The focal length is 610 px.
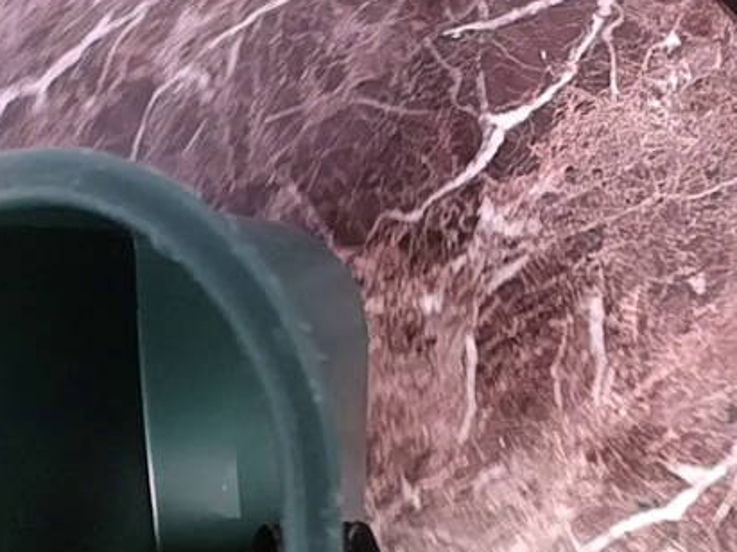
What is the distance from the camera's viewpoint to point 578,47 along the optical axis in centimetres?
24.4

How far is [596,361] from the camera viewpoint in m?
0.231

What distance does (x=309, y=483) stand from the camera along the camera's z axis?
60 millimetres

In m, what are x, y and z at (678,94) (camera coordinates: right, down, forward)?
(0.134, -0.079, 0.236)

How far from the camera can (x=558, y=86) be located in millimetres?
244

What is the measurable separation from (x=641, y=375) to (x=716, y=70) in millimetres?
137

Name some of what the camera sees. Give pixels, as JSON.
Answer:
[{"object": "tray", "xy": [20, 411]}]

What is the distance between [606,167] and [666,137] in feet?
0.102

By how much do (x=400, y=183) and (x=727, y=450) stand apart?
0.176m

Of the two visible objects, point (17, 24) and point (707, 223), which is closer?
point (707, 223)

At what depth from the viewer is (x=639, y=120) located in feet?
0.778

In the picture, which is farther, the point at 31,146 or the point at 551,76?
the point at 31,146

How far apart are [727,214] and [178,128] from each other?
24.3cm

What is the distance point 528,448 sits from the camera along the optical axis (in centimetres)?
23.1

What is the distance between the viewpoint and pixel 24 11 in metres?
0.291

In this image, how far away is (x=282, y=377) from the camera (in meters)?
0.059

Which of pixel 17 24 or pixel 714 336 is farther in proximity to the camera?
pixel 17 24

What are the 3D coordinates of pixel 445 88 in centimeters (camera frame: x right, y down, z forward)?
(3.3, -7.9, 25.1)
